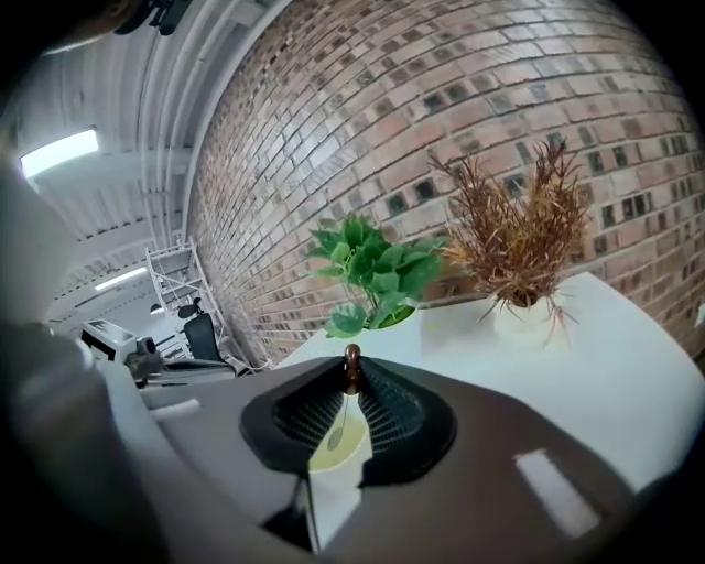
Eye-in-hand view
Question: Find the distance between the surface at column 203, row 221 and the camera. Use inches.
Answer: 48.3

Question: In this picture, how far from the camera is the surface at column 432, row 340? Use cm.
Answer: 30.6

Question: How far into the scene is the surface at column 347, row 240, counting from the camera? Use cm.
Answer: 26.2

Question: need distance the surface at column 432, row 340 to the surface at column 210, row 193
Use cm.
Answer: 159.2

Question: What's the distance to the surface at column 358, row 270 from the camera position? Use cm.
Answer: 25.3

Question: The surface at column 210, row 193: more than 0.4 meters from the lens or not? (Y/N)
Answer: Y

